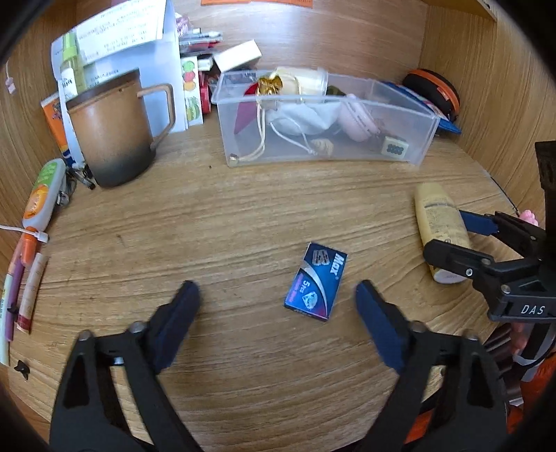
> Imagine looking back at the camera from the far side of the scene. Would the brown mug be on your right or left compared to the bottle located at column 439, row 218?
right
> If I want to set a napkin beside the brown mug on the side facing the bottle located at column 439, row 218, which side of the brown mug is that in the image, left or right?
right
